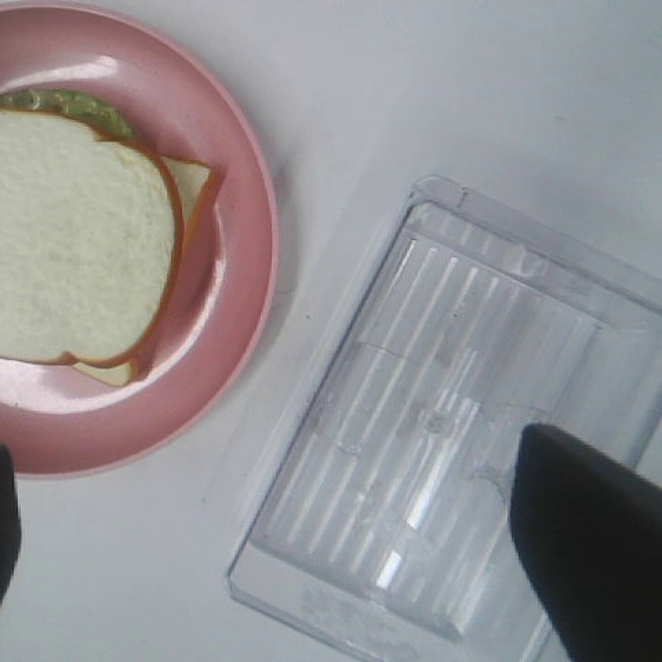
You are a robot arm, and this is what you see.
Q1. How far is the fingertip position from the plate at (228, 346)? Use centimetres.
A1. 19.1 cm.

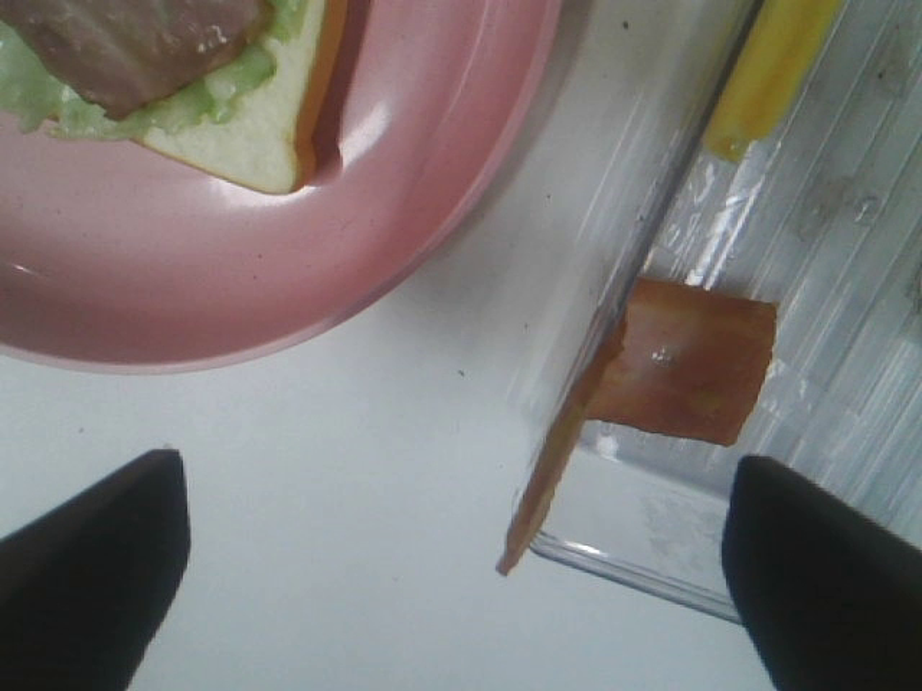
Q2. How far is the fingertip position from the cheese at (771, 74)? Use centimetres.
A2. 8.9 cm.

